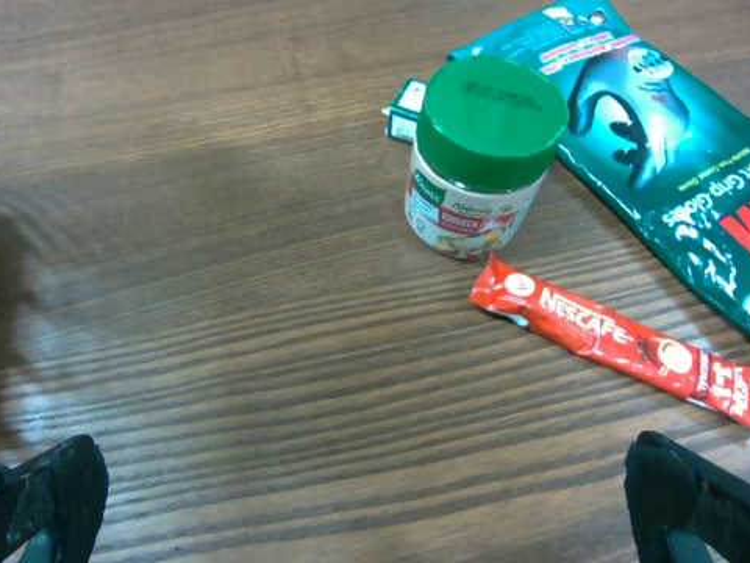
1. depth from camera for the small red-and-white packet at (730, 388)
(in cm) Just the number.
24.2
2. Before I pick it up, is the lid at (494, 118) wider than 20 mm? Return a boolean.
true
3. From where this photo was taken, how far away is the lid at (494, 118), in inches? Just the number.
8.8
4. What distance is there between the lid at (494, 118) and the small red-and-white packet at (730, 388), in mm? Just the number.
172
